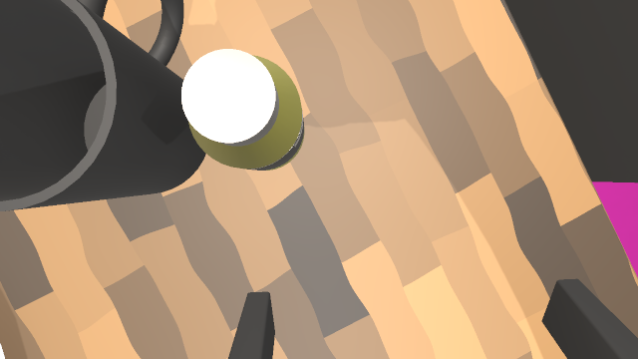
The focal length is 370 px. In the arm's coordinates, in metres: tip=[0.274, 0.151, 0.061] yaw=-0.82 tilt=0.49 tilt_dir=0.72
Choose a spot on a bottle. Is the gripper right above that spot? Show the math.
Bottle: pixel (243, 110)
Going straight down, the gripper lands at: (354, 233)
Gap right in the picture ≈ -0.044 m
Gap up in the picture ≈ 0.056 m
Picture right, in the arm's axes = (cos(yaw), sin(yaw)) = (cos(-0.82), sin(-0.82)) = (0.682, -0.731)
Picture up, in the arm's axes = (-sin(yaw), cos(yaw)) = (0.731, 0.682)
Move = gap right · picture right + gap up · picture up = -0.044 · (0.682, -0.731) + 0.056 · (0.731, 0.682) = (0.011, 0.070) m
Target = tip + move = (0.274, 0.151) + (0.011, 0.070) = (0.285, 0.221) m
Distance to move = √(0.011² + 0.070²) = 0.071 m
Lined up (within 0.02 m)? 0.071 ≥ 0.02, so no
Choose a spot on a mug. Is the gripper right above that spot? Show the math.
Mug: pixel (73, 103)
Going straight down, the gripper lands at: (354, 233)
Gap right in the picture ≈ -0.146 m
Gap up in the picture ≈ 0.076 m
Picture right, in the arm's axes = (cos(yaw), sin(yaw)) = (cos(-0.82), sin(-0.82)) = (0.682, -0.731)
Picture up, in the arm's axes = (-sin(yaw), cos(yaw)) = (0.731, 0.682)
Move = gap right · picture right + gap up · picture up = -0.146 · (0.682, -0.731) + 0.076 · (0.731, 0.682) = (-0.044, 0.159) m
Target = tip + move = (0.274, 0.151) + (-0.044, 0.159) = (0.230, 0.310) m
Distance to move = √((-0.044)² + 0.159²) = 0.165 m
Lined up (within 0.02 m)? 0.165 ≥ 0.02, so no
